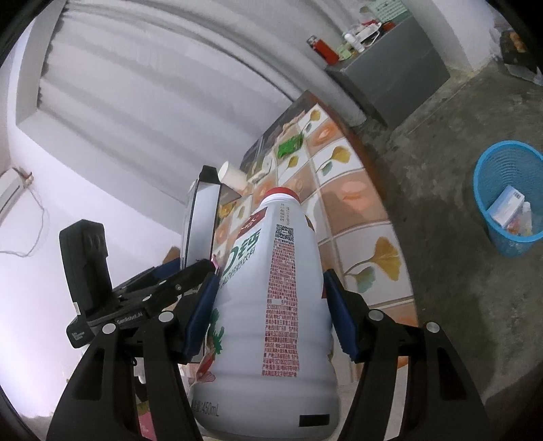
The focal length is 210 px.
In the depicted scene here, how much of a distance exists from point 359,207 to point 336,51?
3.492 ft

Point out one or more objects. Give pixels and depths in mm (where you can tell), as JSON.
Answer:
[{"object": "white drink bottle", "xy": [272, 288], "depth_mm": 94}, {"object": "blue mesh bin", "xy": [509, 200]}]

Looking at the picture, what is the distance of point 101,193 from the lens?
1122mm

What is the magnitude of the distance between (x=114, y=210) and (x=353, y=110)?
173.7cm

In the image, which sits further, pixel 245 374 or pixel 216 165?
pixel 216 165

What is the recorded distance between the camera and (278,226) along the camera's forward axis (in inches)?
5.08

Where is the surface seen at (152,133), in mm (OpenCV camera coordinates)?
(-784, -607, 1149)

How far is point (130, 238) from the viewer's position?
4.712 feet

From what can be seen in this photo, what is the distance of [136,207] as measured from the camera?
4.096 ft

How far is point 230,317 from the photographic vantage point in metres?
0.087

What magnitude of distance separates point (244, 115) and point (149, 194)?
0.903 m

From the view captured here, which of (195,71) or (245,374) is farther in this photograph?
(195,71)

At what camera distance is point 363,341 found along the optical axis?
6.5cm

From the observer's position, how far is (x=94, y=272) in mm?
138

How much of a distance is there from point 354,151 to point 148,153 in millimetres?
1424

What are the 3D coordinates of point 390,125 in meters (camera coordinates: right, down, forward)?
(0.600, -0.488, 0.825)

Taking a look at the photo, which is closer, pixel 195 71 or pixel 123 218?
pixel 195 71

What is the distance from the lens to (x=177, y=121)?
1.111 m
